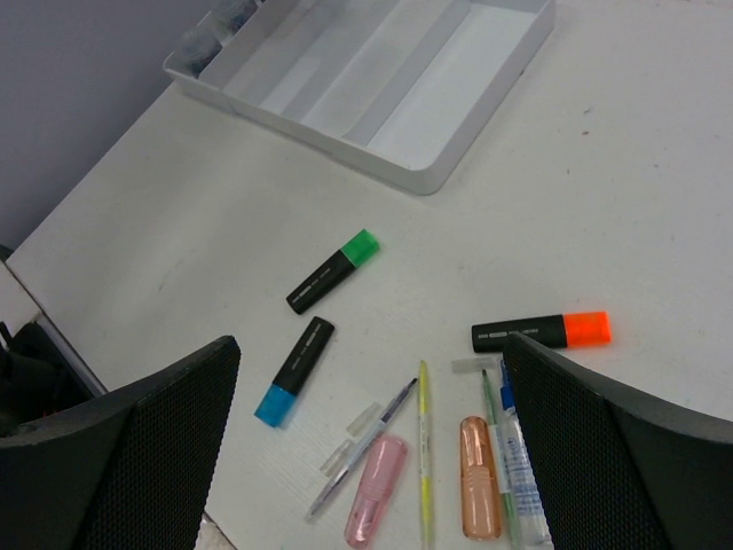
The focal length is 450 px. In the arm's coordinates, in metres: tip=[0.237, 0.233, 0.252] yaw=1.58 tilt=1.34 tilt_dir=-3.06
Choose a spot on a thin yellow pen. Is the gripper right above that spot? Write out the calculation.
Thin yellow pen: at (426, 503)
Going straight down, the gripper lands at: (464, 430)
Error right in the image ≈ -0.033 m
Error up in the image ≈ -0.052 m
Image right, in the arm's axes = (cos(yaw), sin(yaw)) = (cos(1.58), sin(1.58)) = (-0.009, 1.000)
Image up, in the arm's axes = (-sin(yaw), cos(yaw)) = (-1.000, -0.009)
Move = error right × image right + error up × image up = -0.033 × (-0.009, 1.000) + (-0.052) × (-1.000, -0.009) = (0.052, -0.033) m
Target = tip + move = (0.237, 0.233) + (0.052, -0.033) = (0.289, 0.200) m
Distance to move = √(0.052² + (-0.033)²) = 0.062 m
Lined up (within 0.02 m)? 0.062 ≥ 0.02, so no
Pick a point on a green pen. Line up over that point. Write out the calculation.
Green pen: at (497, 447)
Going straight down, the gripper lands at: (464, 430)
Error right in the image ≈ 0.023 m
Error up in the image ≈ -0.013 m
Image right, in the arm's axes = (cos(yaw), sin(yaw)) = (cos(1.58), sin(1.58)) = (-0.009, 1.000)
Image up, in the arm's axes = (-sin(yaw), cos(yaw)) = (-1.000, -0.009)
Move = error right × image right + error up × image up = 0.023 × (-0.009, 1.000) + (-0.013) × (-1.000, -0.009) = (0.013, 0.023) m
Target = tip + move = (0.237, 0.233) + (0.013, 0.023) = (0.250, 0.256) m
Distance to move = √(0.013² + 0.023²) = 0.026 m
Lined up to begin with (within 0.02 m)? 0.026 ≥ 0.02, so no
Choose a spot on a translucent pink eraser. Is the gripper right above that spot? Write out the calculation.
Translucent pink eraser: at (387, 453)
Going straight down, the gripper lands at: (464, 430)
Error right in the image ≈ -0.062 m
Error up in the image ≈ -0.015 m
Image right, in the arm's axes = (cos(yaw), sin(yaw)) = (cos(1.58), sin(1.58)) = (-0.009, 1.000)
Image up, in the arm's axes = (-sin(yaw), cos(yaw)) = (-1.000, -0.009)
Move = error right × image right + error up × image up = -0.062 × (-0.009, 1.000) + (-0.015) × (-1.000, -0.009) = (0.016, -0.062) m
Target = tip + move = (0.237, 0.233) + (0.016, -0.062) = (0.253, 0.171) m
Distance to move = √(0.016² + (-0.062)²) = 0.064 m
Lined up (within 0.02 m)? 0.064 ≥ 0.02, so no
